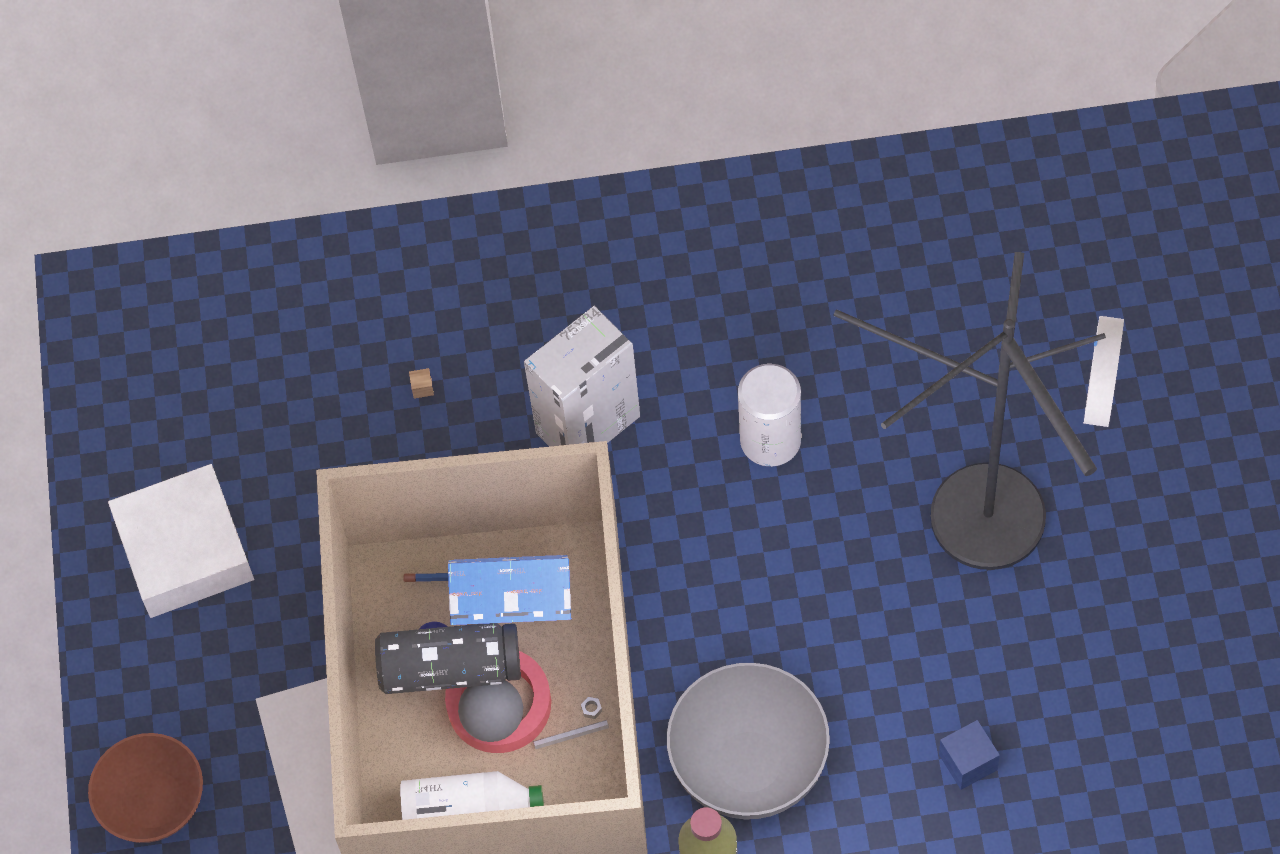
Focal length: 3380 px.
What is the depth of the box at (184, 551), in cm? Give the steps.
Actual size: about 13.3 cm
Edges: (159, 483), (201, 598)
Size in pixels = sqrt((201 - 159)^2 + (598 - 483)^2) = 122 px
Distance = focal length * actual size / size in pixels = 3380 * 13.3 / 122 = 368.5 cm
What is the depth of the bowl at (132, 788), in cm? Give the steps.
Actual size: about 11.7 cm
Edges: (88, 788), (202, 788)
Size in pixels = 202 - 88 = 114 px
Distance = focal length * actual size / size in pixels = 3380 * 11.7 / 114 = 346.9 cm
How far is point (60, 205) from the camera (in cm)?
491.4
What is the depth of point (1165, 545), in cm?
357.6
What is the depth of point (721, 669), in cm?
345.9
